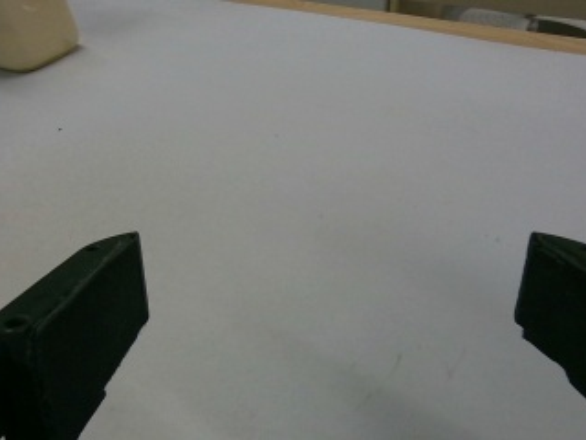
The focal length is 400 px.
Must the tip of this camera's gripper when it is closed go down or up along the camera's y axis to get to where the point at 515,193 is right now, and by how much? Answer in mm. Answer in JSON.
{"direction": "up", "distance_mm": 20}

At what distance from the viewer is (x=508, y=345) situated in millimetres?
149

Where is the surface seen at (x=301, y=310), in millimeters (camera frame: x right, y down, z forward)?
(3, 38, 167)

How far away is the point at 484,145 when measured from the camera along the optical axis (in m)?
0.24

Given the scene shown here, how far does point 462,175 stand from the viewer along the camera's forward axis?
221mm

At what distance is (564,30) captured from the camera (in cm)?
153.7

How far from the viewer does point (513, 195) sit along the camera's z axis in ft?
0.68

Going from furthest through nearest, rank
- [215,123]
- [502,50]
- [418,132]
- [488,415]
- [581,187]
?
[502,50] > [215,123] > [418,132] > [581,187] > [488,415]

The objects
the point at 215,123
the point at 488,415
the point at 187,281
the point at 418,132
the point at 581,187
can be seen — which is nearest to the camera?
the point at 488,415

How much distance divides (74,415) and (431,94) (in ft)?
0.94

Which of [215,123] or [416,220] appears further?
[215,123]

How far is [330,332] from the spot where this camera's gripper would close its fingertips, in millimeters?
60

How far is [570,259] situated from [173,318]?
5.64 inches

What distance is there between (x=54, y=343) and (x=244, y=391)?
0.09m

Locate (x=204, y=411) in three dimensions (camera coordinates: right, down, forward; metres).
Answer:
(-0.031, 0.067, 0.140)

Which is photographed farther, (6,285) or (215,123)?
(215,123)

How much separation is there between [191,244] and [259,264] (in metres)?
0.04

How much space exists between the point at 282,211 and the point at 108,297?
0.450 feet

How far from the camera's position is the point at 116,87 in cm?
33.5

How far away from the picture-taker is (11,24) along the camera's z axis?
1.111 ft

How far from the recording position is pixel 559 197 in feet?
0.67

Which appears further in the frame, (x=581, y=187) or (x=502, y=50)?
(x=502, y=50)

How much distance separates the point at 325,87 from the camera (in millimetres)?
307

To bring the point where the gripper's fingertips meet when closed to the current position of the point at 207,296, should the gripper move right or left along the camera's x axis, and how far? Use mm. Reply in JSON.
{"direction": "left", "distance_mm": 47}

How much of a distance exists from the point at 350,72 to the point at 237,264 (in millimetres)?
207

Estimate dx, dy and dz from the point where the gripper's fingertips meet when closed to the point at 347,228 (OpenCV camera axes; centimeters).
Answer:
(1.8, -0.2, 8.6)

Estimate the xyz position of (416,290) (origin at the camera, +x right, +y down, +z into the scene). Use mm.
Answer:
(53, 30, 169)
